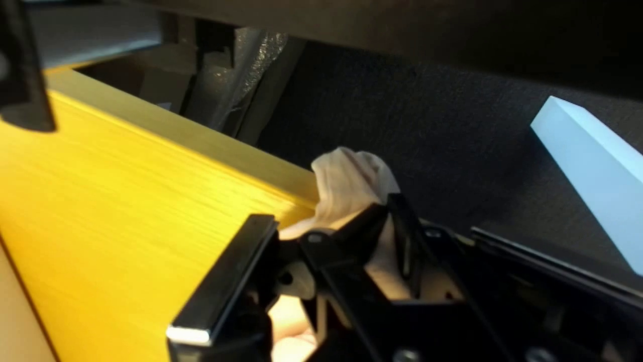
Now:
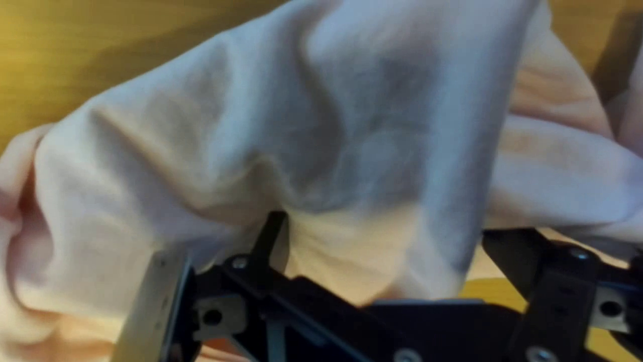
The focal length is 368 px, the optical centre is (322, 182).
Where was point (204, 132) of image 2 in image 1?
out of view
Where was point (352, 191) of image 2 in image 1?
out of view
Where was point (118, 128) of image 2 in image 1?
out of view
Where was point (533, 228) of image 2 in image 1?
out of view
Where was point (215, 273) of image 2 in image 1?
on the gripper
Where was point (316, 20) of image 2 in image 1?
out of view
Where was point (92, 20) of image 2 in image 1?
out of view
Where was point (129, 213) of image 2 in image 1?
out of view
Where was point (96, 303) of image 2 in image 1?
out of view
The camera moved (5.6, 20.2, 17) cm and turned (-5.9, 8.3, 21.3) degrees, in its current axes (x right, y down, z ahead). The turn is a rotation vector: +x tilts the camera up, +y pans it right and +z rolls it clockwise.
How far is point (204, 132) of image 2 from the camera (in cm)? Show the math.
In image 1: out of view, so can't triangulate
Estimated depth ~ 12.1 cm
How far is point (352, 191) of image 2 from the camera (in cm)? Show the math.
In image 1: out of view, so can't triangulate
Estimated depth ~ 12.7 cm
